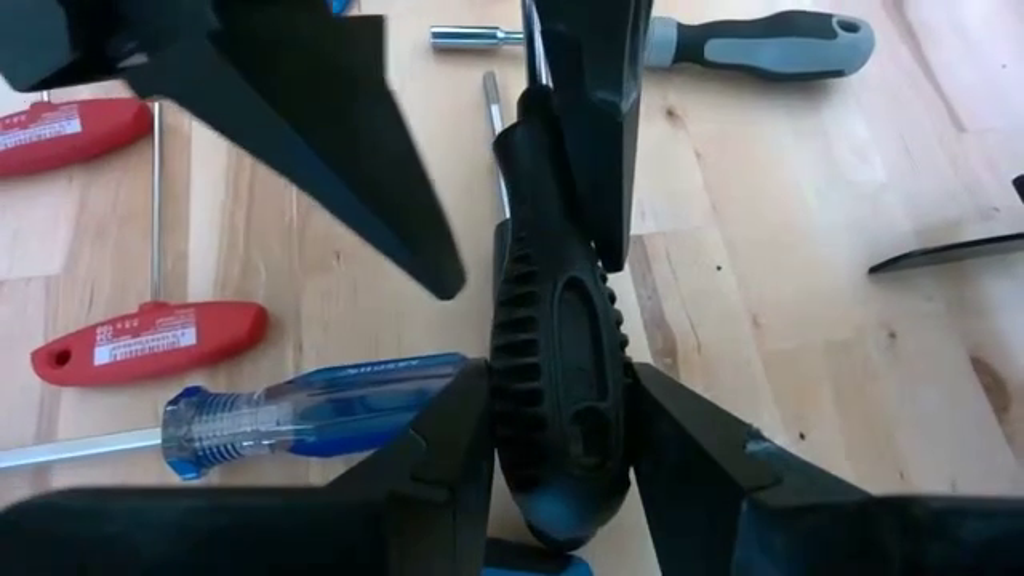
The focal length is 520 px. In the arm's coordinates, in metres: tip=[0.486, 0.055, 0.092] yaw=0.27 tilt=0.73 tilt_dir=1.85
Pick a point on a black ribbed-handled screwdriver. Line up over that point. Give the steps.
Black ribbed-handled screwdriver: at (551, 376)
Spot straight below the gripper: (564, 376)
Error right in the image ≈ -0.003 m
Error up in the image ≈ -0.004 m
Image right, in the arm's axes = (cos(yaw), sin(yaw)) = (cos(0.27), sin(0.27)) = (0.964, 0.267)
Image up, in the arm's axes = (-sin(yaw), cos(yaw)) = (-0.267, 0.964)
Move = error right × image right + error up × image up = -0.003 × (0.964, 0.267) + (-0.004) × (-0.267, 0.964) = (-0.002, -0.005) m
New position = tip + move = (0.486, 0.055) + (-0.002, -0.005) = (0.484, 0.050) m
Length of the move = √((-0.002)² + (-0.005)²) = 0.005 m
Lined up already (within 0.02 m)? 0.005 < 0.02, so yes
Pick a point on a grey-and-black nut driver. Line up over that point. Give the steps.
Grey-and-black nut driver: at (752, 45)
Spot straight below the gripper: (564, 376)
Error right in the image ≈ 0.095 m
Error up in the image ≈ 0.162 m
Image right, in the arm's axes = (cos(yaw), sin(yaw)) = (cos(0.27), sin(0.27)) = (0.964, 0.267)
Image up, in the arm's axes = (-sin(yaw), cos(yaw)) = (-0.267, 0.964)
Move = error right × image right + error up × image up = 0.095 × (0.964, 0.267) + 0.162 × (-0.267, 0.964) = (0.048, 0.182) m
New position = tip + move = (0.486, 0.055) + (0.048, 0.182) = (0.534, 0.237) m
Length of the move = √(0.048² + 0.182²) = 0.188 m
Lined up already (within 0.02 m)? 0.188 ≥ 0.02, so no
